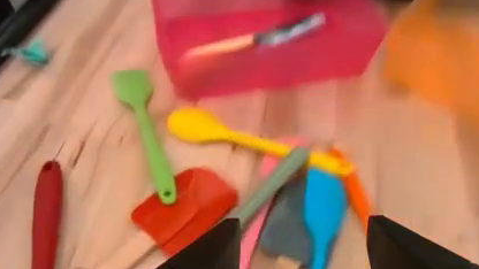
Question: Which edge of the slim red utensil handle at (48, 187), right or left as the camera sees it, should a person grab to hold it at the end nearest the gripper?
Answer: right

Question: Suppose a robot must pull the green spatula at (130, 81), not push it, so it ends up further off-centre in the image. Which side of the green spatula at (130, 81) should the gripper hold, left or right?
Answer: left

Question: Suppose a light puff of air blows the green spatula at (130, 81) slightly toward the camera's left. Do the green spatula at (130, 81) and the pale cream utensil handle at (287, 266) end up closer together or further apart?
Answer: further apart

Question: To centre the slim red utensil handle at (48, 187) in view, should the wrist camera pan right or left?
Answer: left

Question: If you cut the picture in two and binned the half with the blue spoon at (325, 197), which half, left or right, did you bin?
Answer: right

